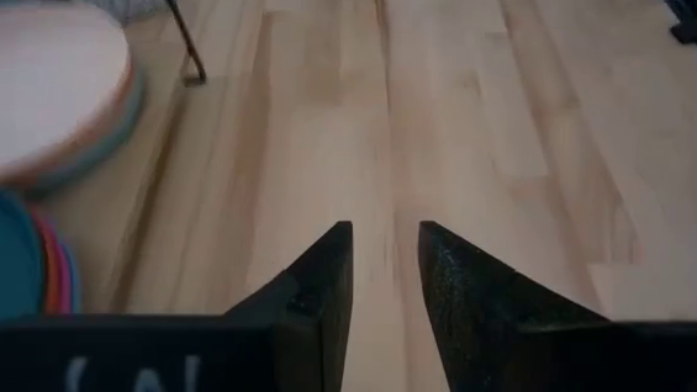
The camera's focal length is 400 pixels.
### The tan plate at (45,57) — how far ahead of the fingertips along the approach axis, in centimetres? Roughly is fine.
23

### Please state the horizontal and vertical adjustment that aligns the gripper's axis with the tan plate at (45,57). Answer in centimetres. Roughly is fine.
left by 26, then up by 4

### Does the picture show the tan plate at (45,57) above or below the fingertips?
above

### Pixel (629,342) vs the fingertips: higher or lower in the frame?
lower

